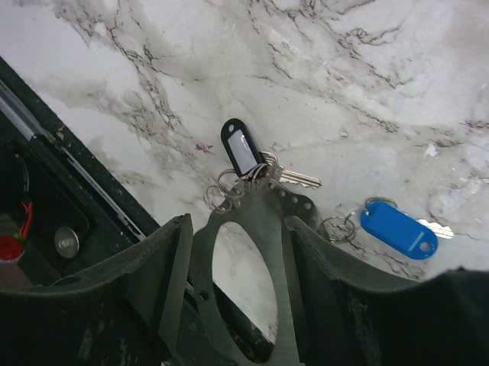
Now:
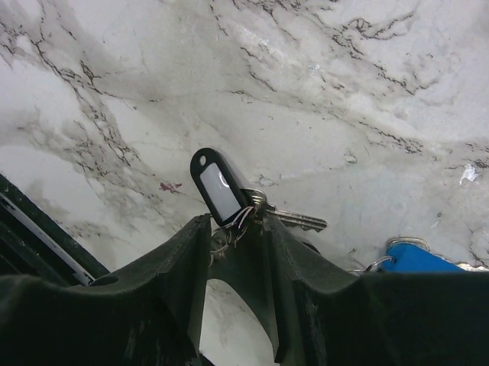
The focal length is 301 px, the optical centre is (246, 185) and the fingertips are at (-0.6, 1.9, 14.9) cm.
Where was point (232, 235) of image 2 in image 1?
[248, 186]
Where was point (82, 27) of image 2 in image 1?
[147, 19]
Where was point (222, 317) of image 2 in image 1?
[234, 253]
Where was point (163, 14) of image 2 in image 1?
[211, 14]
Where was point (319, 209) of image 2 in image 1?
[317, 171]
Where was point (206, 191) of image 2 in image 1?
[232, 152]
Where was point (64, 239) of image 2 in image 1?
[111, 188]
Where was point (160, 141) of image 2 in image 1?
[199, 111]
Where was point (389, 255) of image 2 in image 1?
[365, 209]
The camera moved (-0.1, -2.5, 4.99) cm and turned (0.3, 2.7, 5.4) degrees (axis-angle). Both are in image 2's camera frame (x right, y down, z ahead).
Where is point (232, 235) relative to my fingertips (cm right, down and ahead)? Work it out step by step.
In image 1: (248, 186)
Lens distortion: small
With the camera's turn undone = (248, 186) rotated by (-0.3, -2.7, -5.4) degrees = (234, 188)
Disparity in y = 188 - 235 = -47 px
Pixels from centre = 188 - 185 = 3 px
Depth = (focal length × move down - pixels from centre × move ahead) / disparity = (301 × (-2.5) - 3 × 4.99) / (-47) = (-752.5 - 14.97) / (-47) = -767.47 / (-47) = 16.3 cm
Right of the camera = (x - centre x) × depth / focal length = (232 - 246) × 16.3 / 301 = -0.8 cm
Down from the camera = (y - centre y) × depth / focal length = (235 - 185) × 16.3 / 301 = 2.7 cm
From the fingertips = (right, down, depth) - fingertips = (-0.8, 2.7, 16.3) - (-0.6, 1.9, 14.9) = (-0.2, 0.8, 1.4) cm
Between the fingers? maybe
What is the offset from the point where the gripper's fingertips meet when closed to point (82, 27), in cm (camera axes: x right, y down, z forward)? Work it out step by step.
In image 1: (147, 19)
Lens distortion: small
With the camera's turn undone = (147, 19) rotated by (-0.3, -2.7, -5.4) degrees = (116, 29)
Disparity in x = 116 - 82 = 34 px
Pixels from centre = 116 - 246 = -130 px
Depth = (focal length × move right - pixels from centre × move ahead) / disparity = (301 × (-0.1) - (-130) × 4.99) / 34 = (-30.1 - (-648.7)) / 34 = 618.6 / 34 = 18.2 cm
Right of the camera ≈ -10.1 cm
Down from the camera ≈ -9.7 cm
From the fingertips = (right, down, depth) - fingertips = (-10.1, -9.7, 18.2) - (-0.6, 1.9, 14.9) = (-9.5, -11.6, 3.3) cm
Between the fingers? no
